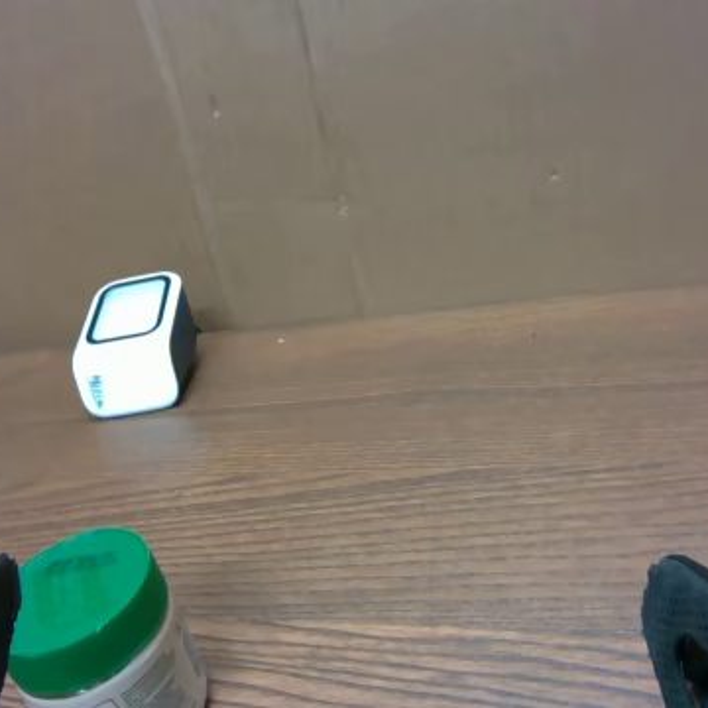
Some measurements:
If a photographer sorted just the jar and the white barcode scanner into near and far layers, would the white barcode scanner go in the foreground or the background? the background
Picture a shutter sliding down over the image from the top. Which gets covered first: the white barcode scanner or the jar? the white barcode scanner
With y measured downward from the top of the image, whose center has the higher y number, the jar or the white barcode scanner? the jar
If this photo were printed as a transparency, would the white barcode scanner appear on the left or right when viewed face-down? right
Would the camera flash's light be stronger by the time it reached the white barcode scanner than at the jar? no
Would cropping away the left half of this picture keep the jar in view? no
